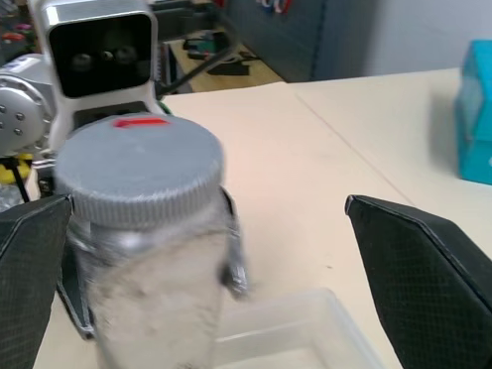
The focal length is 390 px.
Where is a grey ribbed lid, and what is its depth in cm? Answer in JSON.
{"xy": [136, 172], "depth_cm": 11.0}
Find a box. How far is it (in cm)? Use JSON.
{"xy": [482, 107], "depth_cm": 41.3}
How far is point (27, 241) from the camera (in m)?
0.074
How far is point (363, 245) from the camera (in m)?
0.096
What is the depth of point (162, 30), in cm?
17.5
